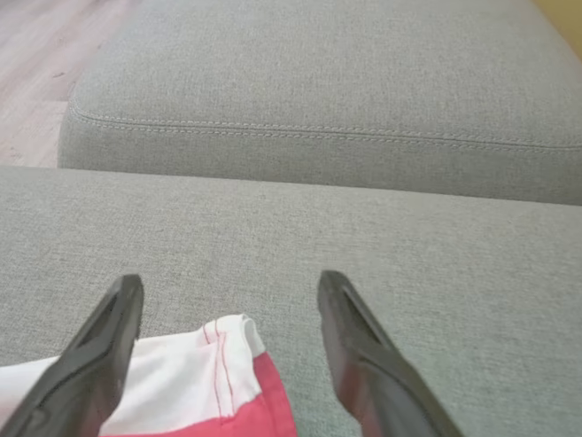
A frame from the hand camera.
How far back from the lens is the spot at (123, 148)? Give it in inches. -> about 15.9 in
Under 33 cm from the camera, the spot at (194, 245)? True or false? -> true
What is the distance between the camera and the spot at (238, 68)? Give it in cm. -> about 42.9 cm
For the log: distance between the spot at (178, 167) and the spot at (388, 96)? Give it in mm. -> about 199 mm
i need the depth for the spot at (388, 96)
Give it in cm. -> about 41.1 cm
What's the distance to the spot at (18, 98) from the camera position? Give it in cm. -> about 109.3 cm
